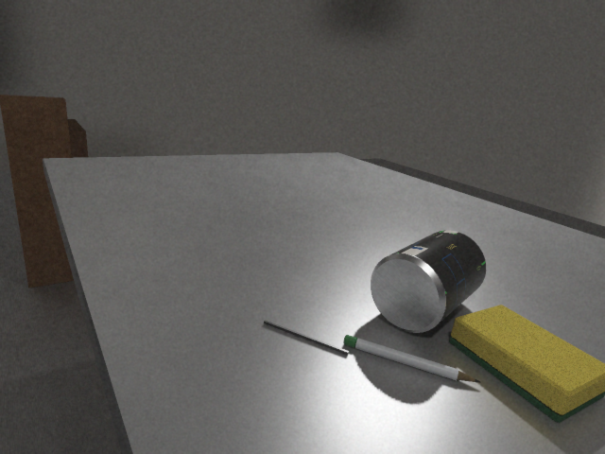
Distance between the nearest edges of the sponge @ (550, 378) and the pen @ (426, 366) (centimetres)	2.1
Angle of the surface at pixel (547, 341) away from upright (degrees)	90
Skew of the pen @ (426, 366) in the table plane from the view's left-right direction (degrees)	22
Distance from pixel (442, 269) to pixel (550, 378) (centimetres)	11.0
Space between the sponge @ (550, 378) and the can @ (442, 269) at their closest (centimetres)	0.6
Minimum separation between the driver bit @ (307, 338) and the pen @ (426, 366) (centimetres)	0.7
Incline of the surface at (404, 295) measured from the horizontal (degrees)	90
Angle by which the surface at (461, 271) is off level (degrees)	56
